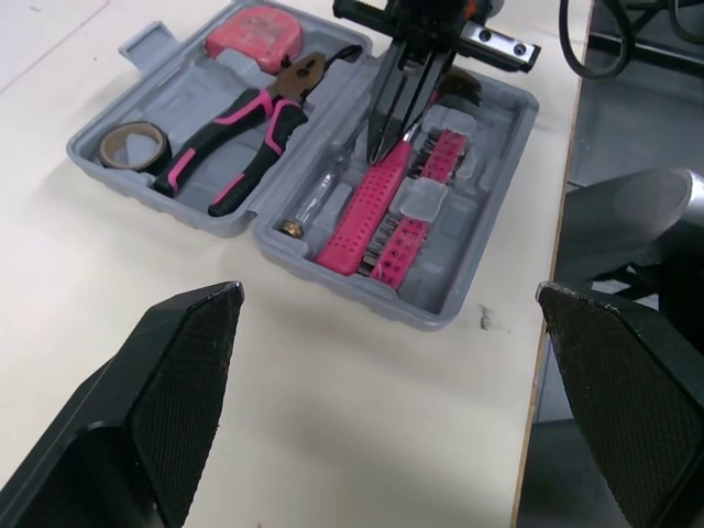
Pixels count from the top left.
Q: Splitting the picture with one vertical line so the tape roll seen at (113, 142) and the pliers seen at (277, 103) land on different sides, which side gets the pliers seen at (277, 103): left or right?
A: right
Q: If the pink perforated handle seen at (341, 255) rolls and bumps the tape roll seen at (113, 142), does the tape roll seen at (113, 142) get pushed left or right as the camera sees it?
A: left
